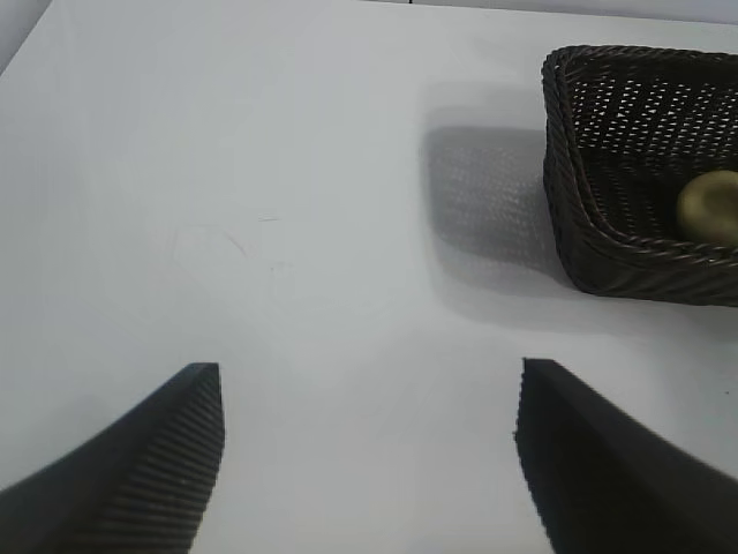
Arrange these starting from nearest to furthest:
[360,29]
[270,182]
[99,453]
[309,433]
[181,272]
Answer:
1. [99,453]
2. [309,433]
3. [181,272]
4. [270,182]
5. [360,29]

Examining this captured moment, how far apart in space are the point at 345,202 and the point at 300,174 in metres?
0.05

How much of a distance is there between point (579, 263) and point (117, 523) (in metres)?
0.39

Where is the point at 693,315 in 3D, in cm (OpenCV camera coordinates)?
(22.9, 3.9, 43.2)

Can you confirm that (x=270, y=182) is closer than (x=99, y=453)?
No

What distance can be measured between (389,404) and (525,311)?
0.405 ft

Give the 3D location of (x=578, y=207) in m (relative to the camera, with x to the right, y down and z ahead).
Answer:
(0.125, -0.034, 0.369)

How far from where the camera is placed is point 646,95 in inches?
18.79

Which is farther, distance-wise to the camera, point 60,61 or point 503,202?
point 60,61

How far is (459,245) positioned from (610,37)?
13.98 inches

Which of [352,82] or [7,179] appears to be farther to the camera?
[352,82]

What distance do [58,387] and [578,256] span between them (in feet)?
1.12

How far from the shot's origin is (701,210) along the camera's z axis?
447 millimetres

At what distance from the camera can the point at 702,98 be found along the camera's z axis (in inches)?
18.81

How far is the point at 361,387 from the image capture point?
0.38m

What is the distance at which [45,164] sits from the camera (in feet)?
1.55

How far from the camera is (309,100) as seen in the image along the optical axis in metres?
0.55

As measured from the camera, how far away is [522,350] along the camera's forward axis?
1.327 ft

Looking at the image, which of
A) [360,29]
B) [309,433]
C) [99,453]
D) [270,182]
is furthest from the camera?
[360,29]

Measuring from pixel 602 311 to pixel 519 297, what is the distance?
0.196 ft

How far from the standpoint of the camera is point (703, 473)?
3.17 inches

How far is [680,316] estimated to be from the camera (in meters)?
0.43

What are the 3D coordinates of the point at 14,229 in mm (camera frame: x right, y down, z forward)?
(-260, -24, 432)
